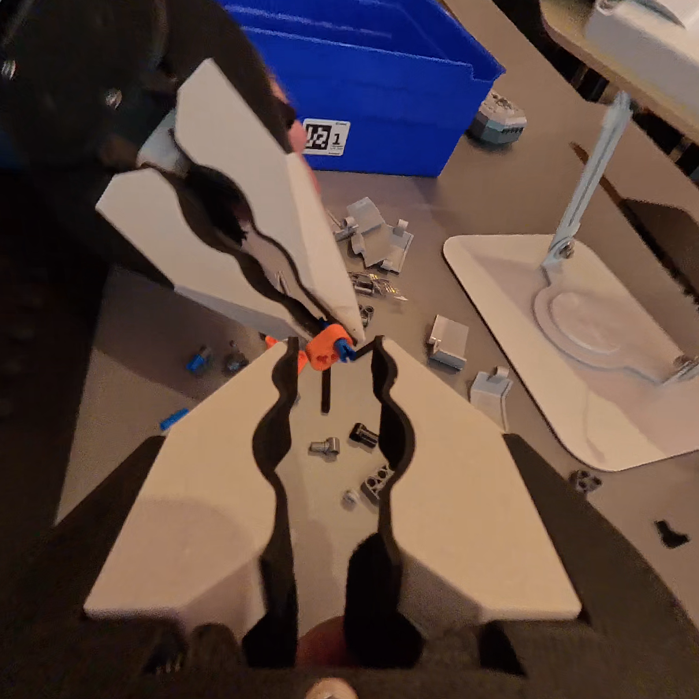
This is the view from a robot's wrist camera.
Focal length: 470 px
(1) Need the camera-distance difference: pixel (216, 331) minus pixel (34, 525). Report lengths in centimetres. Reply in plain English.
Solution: by 10.7 cm
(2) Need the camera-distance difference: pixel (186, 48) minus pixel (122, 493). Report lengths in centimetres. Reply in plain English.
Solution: by 8.0 cm
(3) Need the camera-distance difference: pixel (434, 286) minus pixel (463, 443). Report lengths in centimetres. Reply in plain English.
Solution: by 27.7 cm
